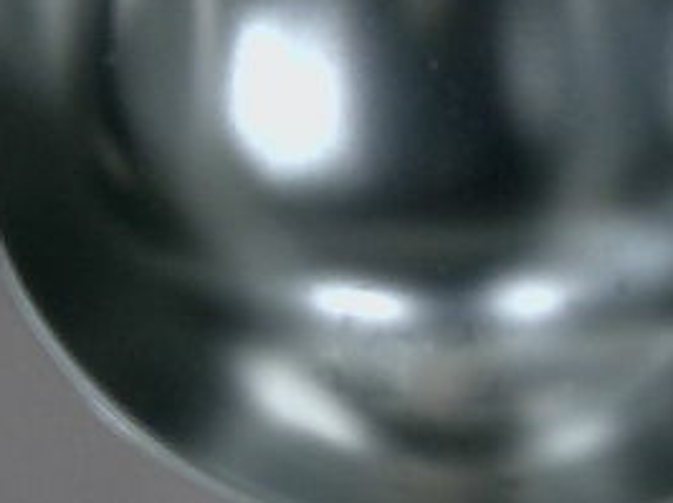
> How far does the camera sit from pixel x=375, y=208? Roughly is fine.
13 cm
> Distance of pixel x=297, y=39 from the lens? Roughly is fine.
13 cm
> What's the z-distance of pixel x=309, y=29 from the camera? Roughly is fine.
13 cm
